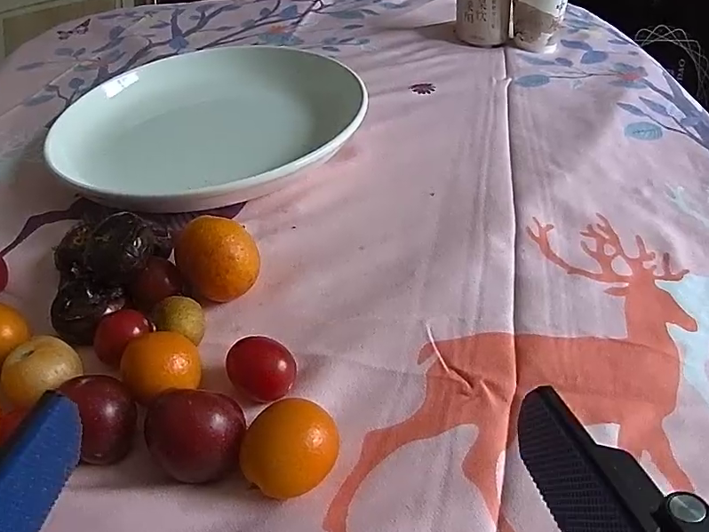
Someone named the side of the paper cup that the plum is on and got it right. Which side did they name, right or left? Left
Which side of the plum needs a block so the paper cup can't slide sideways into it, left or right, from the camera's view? Right
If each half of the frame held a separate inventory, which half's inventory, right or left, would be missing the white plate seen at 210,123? Right
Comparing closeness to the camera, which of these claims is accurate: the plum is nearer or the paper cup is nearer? The plum is nearer
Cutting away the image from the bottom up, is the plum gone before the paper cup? Yes
